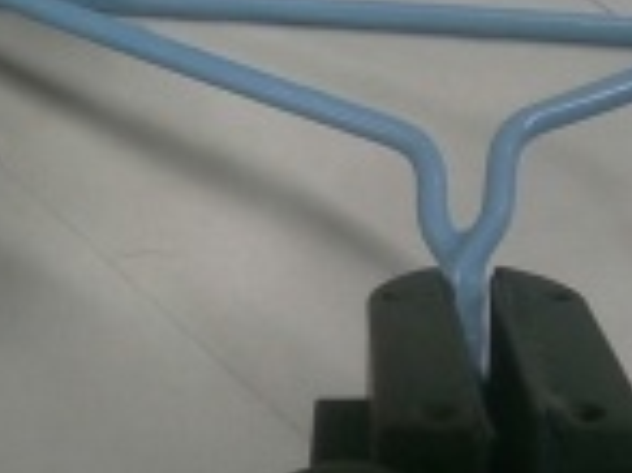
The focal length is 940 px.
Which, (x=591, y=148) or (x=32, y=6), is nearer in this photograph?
(x=591, y=148)

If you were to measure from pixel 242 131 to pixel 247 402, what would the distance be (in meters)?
0.049

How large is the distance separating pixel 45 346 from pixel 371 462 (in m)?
0.111

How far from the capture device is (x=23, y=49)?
187mm

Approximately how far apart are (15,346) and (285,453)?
0.055m

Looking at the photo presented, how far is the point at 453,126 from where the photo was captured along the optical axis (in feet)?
0.548

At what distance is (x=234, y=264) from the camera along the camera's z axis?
169 mm

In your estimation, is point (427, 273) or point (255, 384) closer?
point (427, 273)

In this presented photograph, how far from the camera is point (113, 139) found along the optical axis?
17.9 centimetres

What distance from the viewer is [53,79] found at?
7.27 inches

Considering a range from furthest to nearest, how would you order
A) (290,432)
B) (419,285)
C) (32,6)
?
(32,6), (290,432), (419,285)

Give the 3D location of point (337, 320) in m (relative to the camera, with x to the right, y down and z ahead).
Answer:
(0.004, 0.015, 0.164)

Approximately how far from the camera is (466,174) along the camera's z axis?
165 mm

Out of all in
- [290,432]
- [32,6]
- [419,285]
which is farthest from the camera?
[32,6]

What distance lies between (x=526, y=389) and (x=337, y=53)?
10.6 cm

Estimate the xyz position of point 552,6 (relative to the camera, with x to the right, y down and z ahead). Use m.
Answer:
(0.043, -0.041, 0.168)

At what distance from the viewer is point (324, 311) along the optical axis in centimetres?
16.4

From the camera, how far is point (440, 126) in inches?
6.60

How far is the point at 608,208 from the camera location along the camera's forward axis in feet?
0.520

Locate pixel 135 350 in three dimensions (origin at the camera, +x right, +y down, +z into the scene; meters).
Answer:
(-0.032, 0.021, 0.170)

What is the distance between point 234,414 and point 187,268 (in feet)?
0.092

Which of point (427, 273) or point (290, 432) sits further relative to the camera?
point (290, 432)
